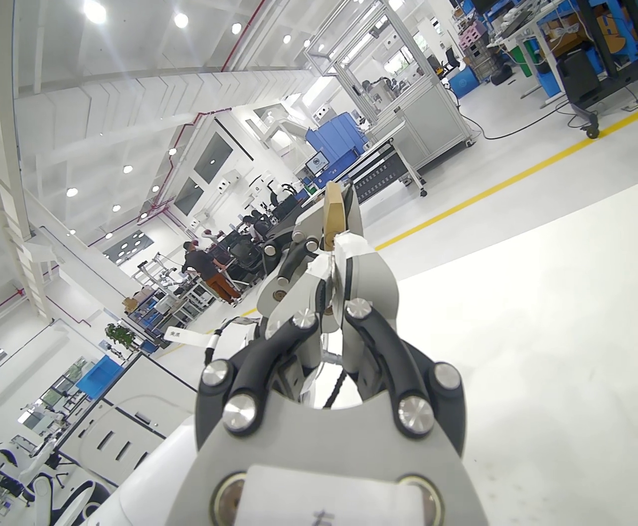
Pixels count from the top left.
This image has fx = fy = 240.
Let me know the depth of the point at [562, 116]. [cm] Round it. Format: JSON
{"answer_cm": 197}

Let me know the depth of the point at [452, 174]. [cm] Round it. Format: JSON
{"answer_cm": 264}

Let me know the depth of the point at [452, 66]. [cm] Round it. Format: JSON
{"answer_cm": 472}

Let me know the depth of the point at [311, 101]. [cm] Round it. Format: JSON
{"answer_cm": 609}

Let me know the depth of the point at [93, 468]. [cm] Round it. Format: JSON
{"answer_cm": 134}

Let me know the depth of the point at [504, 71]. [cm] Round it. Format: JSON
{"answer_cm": 392}

